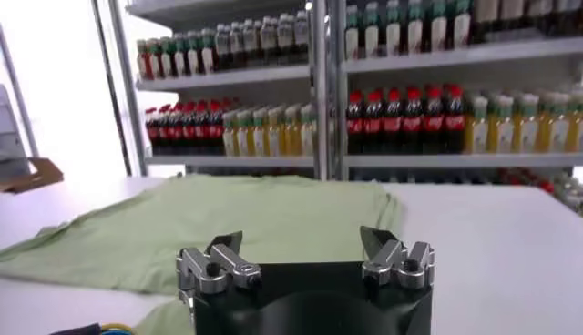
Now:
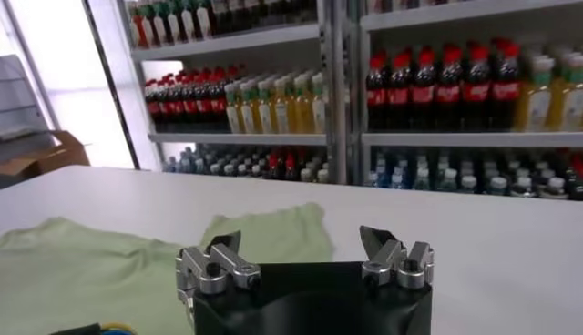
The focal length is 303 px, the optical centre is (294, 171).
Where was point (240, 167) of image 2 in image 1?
hidden
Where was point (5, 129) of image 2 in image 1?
out of view
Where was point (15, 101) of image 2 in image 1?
out of view
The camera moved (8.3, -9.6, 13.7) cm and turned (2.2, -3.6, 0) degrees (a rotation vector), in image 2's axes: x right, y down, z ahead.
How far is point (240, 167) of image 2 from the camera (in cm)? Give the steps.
Match in image 1: hidden, so can't triangulate
Estimated depth ~ 127.2 cm
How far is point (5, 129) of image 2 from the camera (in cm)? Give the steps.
Match in image 1: out of view, so can't triangulate
Estimated depth ~ 256.3 cm
